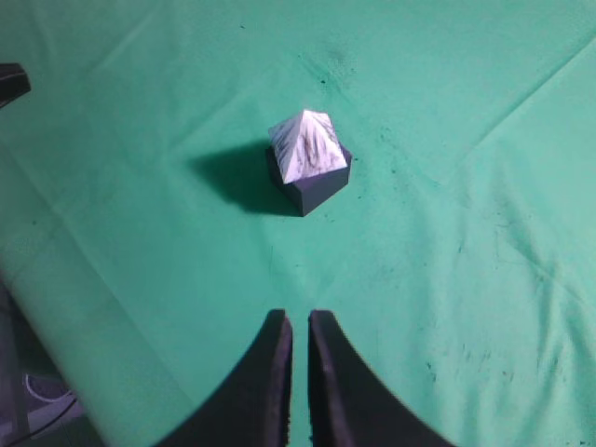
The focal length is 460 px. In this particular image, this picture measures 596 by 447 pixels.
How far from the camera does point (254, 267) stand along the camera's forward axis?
45.3 centimetres

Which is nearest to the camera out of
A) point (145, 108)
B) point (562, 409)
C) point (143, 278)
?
point (562, 409)

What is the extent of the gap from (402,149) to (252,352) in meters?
0.432

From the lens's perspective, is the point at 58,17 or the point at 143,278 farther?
the point at 58,17

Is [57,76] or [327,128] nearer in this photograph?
[327,128]

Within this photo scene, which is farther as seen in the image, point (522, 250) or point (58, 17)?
point (58, 17)

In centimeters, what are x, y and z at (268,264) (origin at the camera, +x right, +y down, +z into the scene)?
(-3.1, 5.7, 45.3)

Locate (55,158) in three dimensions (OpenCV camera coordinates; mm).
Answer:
(-281, -55, 529)

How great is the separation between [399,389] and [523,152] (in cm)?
27.6

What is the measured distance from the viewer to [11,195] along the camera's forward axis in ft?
1.685

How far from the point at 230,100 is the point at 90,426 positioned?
365mm

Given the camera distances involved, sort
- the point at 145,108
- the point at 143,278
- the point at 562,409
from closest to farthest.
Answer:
the point at 562,409, the point at 143,278, the point at 145,108

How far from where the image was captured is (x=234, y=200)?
1.595 ft

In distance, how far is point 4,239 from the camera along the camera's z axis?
49.1 centimetres

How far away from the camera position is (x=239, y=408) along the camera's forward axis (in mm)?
73

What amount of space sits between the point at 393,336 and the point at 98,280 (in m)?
0.293

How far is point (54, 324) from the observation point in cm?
44.5

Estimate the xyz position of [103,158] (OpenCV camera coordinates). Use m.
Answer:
(-0.223, -0.055, 0.523)

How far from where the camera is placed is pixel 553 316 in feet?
1.355

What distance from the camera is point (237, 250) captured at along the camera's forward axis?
46.2 centimetres

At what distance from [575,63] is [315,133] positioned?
336 mm

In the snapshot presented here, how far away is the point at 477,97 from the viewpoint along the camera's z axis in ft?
1.698

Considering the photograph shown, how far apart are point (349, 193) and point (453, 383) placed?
7.95 inches
